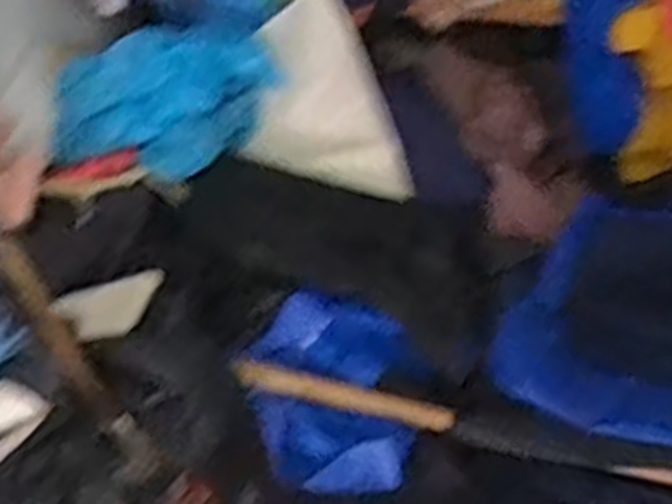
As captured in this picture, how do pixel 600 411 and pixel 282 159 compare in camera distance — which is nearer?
pixel 600 411

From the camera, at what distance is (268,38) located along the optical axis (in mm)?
1933

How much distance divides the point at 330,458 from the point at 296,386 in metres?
0.128

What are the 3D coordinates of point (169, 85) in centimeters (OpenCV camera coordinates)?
(-31.9, -32.2, 193.6)

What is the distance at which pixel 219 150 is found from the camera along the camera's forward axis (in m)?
1.889

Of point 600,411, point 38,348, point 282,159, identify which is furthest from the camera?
point 282,159

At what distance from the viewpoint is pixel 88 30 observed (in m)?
2.050

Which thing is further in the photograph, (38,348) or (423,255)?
(423,255)

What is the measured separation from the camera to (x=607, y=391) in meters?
1.594

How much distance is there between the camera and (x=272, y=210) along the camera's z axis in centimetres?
193.8

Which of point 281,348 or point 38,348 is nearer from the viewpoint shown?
point 38,348

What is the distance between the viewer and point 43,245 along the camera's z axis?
1.837m

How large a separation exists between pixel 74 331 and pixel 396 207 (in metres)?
0.692

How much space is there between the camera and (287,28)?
1922 millimetres

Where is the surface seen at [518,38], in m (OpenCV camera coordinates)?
(0.361, -0.422, 1.940)

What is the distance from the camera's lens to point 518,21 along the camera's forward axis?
188.8 centimetres

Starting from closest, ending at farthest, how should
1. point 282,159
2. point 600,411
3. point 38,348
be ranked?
point 38,348
point 600,411
point 282,159

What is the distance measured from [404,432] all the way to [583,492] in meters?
0.297

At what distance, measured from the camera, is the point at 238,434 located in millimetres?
1653

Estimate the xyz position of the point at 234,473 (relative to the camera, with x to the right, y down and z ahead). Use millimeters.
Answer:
(-160, 353, 1639)

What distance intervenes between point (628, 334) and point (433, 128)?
0.533 metres

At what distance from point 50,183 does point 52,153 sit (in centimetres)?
6.4

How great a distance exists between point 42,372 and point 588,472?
2.750 feet
